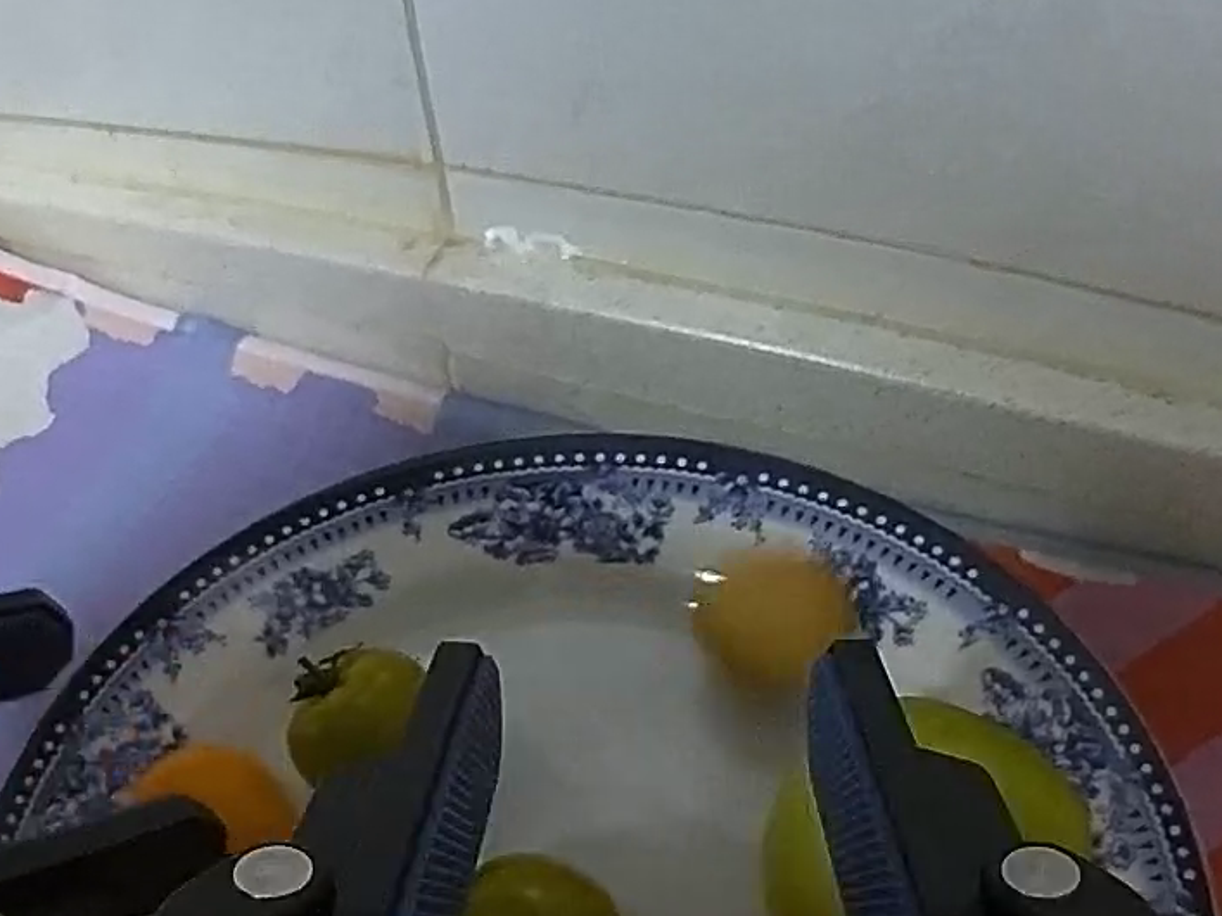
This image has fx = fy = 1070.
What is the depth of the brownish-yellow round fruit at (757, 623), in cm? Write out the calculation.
Physical span ≈ 2.6 cm
Endpoints: (719, 667), (815, 558)
Span in pixels = √((815 - 719)² + (667 - 558)²) = 145 px
Distance from the camera = focal length × physical span / span in pixels = 1070 × 2.6 / 145 = 19.2 cm
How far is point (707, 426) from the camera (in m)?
0.225
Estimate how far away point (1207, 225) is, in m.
0.166
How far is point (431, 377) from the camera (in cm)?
24.7
